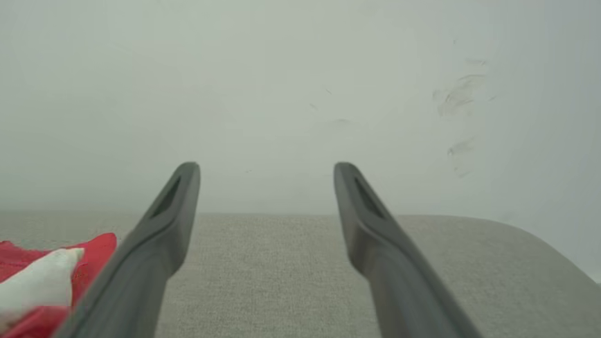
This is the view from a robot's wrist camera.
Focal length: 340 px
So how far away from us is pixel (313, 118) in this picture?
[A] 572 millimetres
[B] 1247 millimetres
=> A
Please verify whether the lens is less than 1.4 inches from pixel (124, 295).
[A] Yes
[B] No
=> B
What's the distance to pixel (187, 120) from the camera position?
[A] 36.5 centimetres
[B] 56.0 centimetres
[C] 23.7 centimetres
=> B
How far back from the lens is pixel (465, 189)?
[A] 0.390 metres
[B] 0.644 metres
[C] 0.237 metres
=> B
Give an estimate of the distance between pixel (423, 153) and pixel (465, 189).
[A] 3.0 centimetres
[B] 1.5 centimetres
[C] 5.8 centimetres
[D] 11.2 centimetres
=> D
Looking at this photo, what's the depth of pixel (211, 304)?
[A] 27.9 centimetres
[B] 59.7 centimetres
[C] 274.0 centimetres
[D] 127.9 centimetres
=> A
